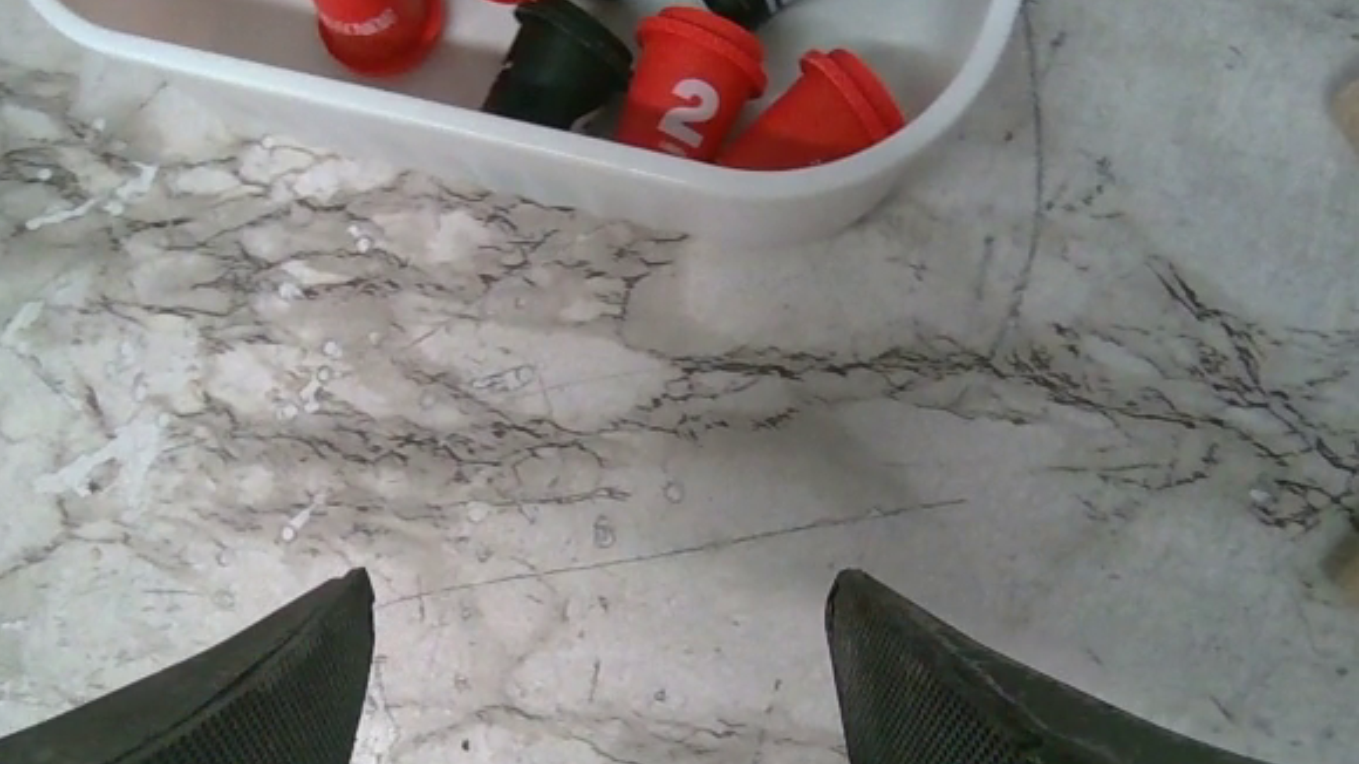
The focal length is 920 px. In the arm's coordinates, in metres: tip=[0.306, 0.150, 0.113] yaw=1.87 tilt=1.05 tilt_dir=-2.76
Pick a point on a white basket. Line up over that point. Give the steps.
White basket: pixel (190, 3)
Spot straight below the gripper: (651, 619)
Offset right in the picture ≈ -0.138 m
Offset up in the picture ≈ 0.187 m
Picture right, in the arm's axes = (cos(yaw), sin(yaw)) = (cos(1.87), sin(1.87)) = (-0.295, 0.956)
Picture up, in the arm's axes = (-sin(yaw), cos(yaw)) = (-0.956, -0.295)
Move = offset right × picture right + offset up × picture up = -0.138 × (-0.295, 0.956) + 0.187 × (-0.956, -0.295) = (-0.138, -0.187) m
Goal = tip + move = (0.306, 0.150) + (-0.138, -0.187) = (0.168, -0.037) m
Length of the move = √((-0.138)² + (-0.187)²) = 0.232 m
Lined up before moving (within 0.02 m)? 0.232 ≥ 0.02, so no
